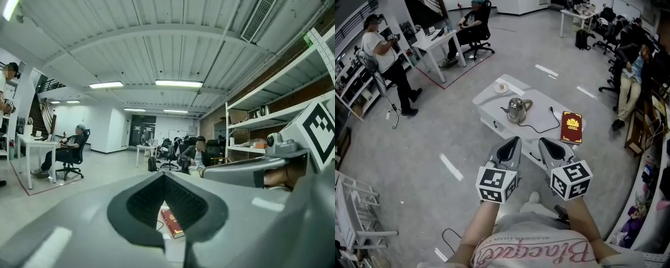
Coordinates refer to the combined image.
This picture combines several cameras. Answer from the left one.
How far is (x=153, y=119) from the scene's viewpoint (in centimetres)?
512.2

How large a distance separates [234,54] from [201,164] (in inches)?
93.92

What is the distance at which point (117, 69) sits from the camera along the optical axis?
2.284 meters

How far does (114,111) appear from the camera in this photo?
457.3cm

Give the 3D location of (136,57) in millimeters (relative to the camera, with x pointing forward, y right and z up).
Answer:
(1845, -711, 1767)

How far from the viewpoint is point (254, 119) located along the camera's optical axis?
1192 mm

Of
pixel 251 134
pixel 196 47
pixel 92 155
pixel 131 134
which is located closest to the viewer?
pixel 196 47

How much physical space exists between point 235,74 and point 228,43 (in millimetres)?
1065

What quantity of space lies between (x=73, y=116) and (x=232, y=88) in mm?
7478

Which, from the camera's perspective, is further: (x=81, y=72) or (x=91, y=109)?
(x=91, y=109)

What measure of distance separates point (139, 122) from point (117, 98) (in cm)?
172.2

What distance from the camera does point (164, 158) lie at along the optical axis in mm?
4922

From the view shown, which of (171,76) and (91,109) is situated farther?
(91,109)

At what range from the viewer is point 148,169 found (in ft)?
10.251

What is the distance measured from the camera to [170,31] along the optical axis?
103.0 cm

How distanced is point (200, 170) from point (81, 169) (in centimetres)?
292.0

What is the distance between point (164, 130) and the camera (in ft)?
16.468

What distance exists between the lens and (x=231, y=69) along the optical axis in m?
1.958

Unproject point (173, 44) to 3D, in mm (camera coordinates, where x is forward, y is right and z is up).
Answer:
(1470, 137, 1713)

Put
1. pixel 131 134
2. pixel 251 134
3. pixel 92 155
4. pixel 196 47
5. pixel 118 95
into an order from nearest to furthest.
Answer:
pixel 196 47
pixel 251 134
pixel 92 155
pixel 118 95
pixel 131 134

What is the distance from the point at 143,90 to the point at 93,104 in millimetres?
3342

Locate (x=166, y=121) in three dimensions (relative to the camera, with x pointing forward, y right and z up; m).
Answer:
(5.061, -0.065, 0.640)
